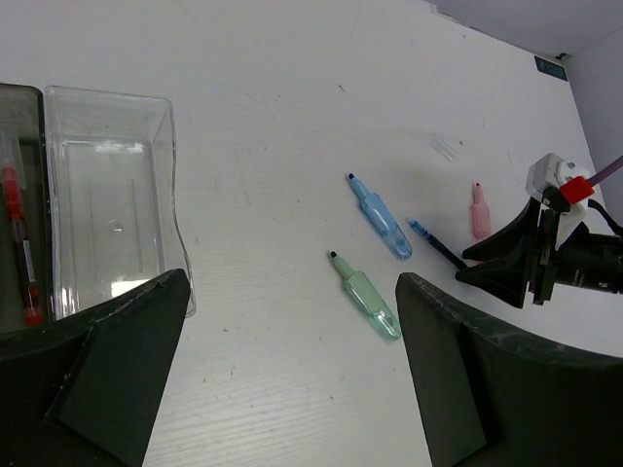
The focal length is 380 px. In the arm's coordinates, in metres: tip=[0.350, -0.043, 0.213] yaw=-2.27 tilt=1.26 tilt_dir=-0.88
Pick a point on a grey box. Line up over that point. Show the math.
Grey box: pixel (19, 195)
Spot straight below the gripper: (182, 323)
Error right in the picture ≈ -0.126 m
Error up in the picture ≈ 0.081 m
Picture right, in the arm's axes = (cos(yaw), sin(yaw)) = (cos(-2.27), sin(-2.27)) = (-0.644, -0.765)
Picture up, in the arm's axes = (-sin(yaw), cos(yaw)) = (0.765, -0.644)
Move = error right * picture right + error up * picture up = -0.126 * (-0.644, -0.765) + 0.081 * (0.765, -0.644) = (0.143, 0.044) m
Target = tip + move = (0.350, -0.043) + (0.143, 0.044) = (0.493, 0.001) m
Length of the move = sqrt(0.143^2 + 0.044^2) = 0.150 m
Lined up already (within 0.02 m)? 0.150 >= 0.02, so no
